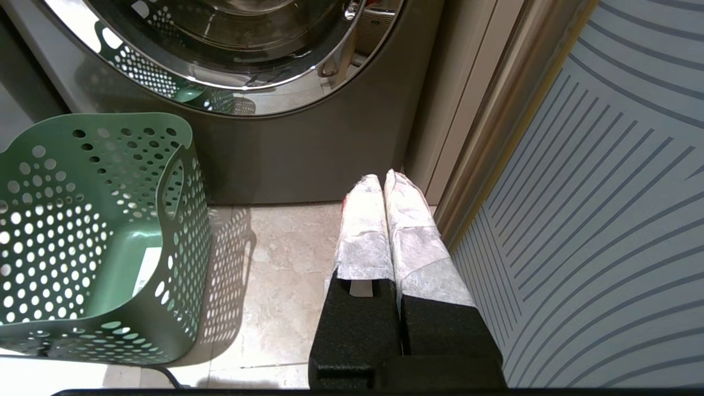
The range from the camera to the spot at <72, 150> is 0.647 m.
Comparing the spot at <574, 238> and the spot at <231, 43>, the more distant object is the spot at <231, 43>.
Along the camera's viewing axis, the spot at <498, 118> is 0.323 m out.
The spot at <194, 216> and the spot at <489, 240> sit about 0.510 m from each other.
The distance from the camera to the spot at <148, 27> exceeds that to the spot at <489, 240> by 0.147 m.
